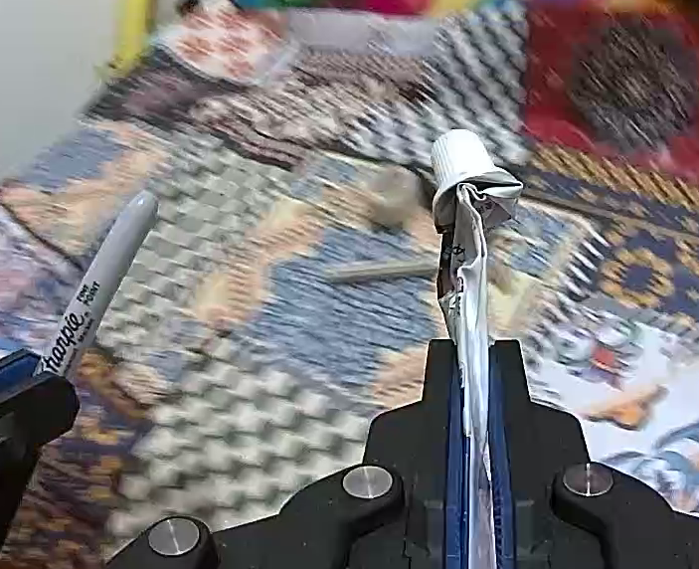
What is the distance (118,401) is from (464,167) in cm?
34.0

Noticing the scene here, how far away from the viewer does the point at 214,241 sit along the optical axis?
1.567ft

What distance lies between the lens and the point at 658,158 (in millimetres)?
430

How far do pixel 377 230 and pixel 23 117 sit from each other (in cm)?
108.2

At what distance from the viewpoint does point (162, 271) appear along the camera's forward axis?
1.559ft

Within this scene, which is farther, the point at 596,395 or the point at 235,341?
the point at 235,341

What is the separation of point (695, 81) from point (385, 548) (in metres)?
0.45

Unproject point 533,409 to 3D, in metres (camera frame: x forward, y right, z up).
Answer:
(0.096, 0.029, -0.021)

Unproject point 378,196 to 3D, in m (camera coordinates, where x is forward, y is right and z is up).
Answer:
(0.406, 0.019, 0.058)

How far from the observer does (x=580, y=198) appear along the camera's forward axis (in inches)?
15.01

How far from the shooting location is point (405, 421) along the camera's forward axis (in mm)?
98

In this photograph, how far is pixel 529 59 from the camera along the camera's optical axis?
0.48 metres

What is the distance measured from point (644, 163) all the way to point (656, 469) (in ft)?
0.89

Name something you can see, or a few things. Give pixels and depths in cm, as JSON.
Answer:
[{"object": "squeezed toothpaste tube", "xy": [470, 248], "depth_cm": 13.5}]

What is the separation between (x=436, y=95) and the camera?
56.2 cm

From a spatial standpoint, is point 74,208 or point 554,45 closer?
point 554,45

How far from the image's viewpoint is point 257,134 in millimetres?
550

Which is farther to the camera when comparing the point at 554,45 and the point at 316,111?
the point at 316,111
